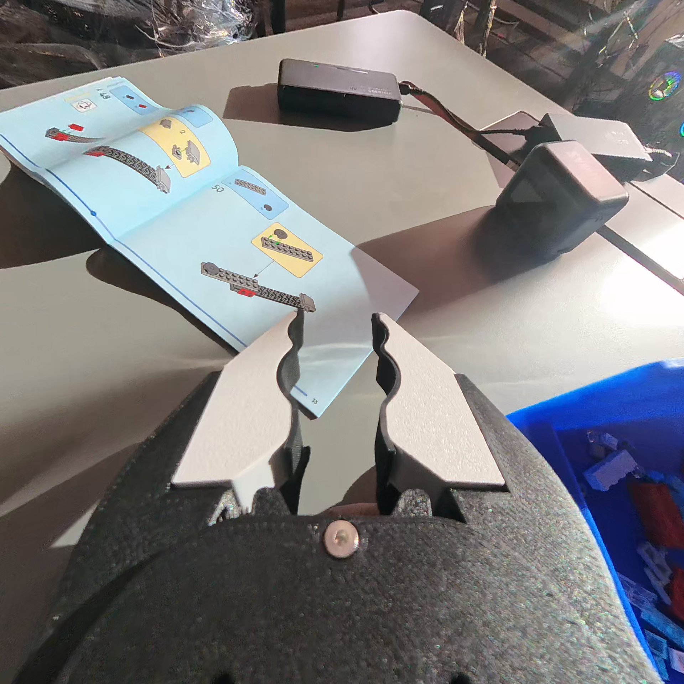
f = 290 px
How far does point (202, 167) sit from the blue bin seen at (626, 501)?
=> 37.6 centimeters
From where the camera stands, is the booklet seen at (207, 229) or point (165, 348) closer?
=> point (165, 348)
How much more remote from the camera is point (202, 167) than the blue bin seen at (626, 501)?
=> 5.3 centimeters
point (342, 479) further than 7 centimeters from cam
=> yes
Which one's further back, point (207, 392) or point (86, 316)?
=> point (86, 316)
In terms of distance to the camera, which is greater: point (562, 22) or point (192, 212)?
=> point (562, 22)
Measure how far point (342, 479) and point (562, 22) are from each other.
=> 314.9 centimeters
